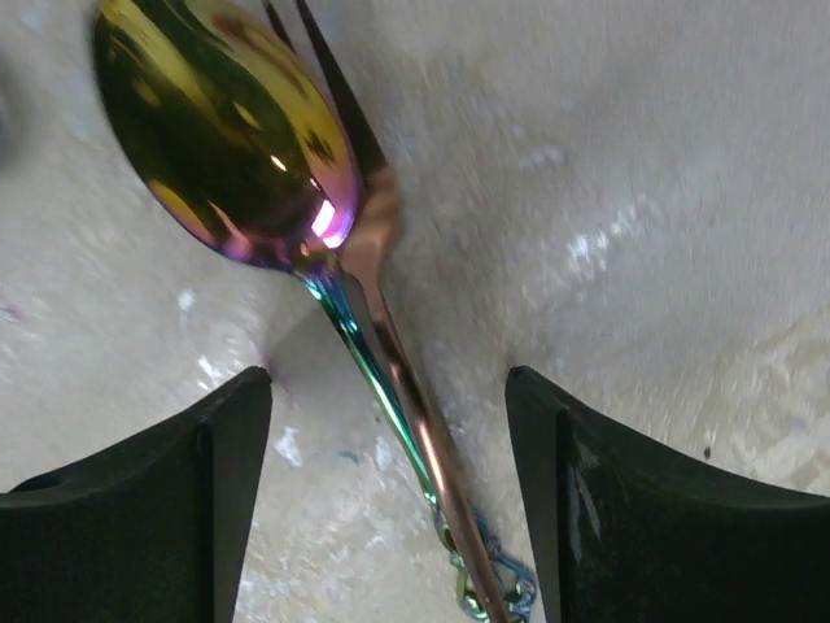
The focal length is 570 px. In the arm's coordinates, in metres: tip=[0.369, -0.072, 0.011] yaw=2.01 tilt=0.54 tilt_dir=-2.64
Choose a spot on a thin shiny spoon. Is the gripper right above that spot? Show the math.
Thin shiny spoon: at (221, 117)
Spot straight below the gripper: (388, 378)
Error right in the image: about -0.027 m
Error up in the image: about 0.066 m
Image right, in the arm's axes = (cos(yaw), sin(yaw)) = (cos(2.01), sin(2.01)) = (-0.425, 0.905)
Image up, in the arm's axes = (-sin(yaw), cos(yaw)) = (-0.905, -0.425)
Move = error right * image right + error up * image up = -0.027 * (-0.425, 0.905) + 0.066 * (-0.905, -0.425) = (-0.048, -0.052) m
New position = tip + move = (0.369, -0.072) + (-0.048, -0.052) = (0.321, -0.124) m
Distance to move = sqrt((-0.048)^2 + (-0.052)^2) = 0.071 m
Lined up (within 0.02 m)? 0.071 >= 0.02, so no
